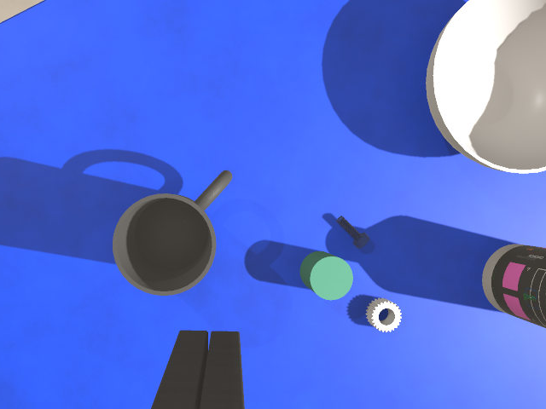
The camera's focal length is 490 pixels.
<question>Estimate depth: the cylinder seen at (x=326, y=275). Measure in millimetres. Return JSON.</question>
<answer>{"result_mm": 422}</answer>
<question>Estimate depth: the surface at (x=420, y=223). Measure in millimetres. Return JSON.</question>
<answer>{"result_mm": 479}</answer>
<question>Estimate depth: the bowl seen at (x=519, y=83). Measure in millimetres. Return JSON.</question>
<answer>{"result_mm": 486}</answer>
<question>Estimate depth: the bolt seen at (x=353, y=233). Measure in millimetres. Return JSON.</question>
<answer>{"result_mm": 457}</answer>
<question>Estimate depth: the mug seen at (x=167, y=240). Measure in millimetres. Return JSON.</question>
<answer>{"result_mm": 438}</answer>
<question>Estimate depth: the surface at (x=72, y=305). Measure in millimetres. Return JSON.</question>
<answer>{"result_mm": 430}</answer>
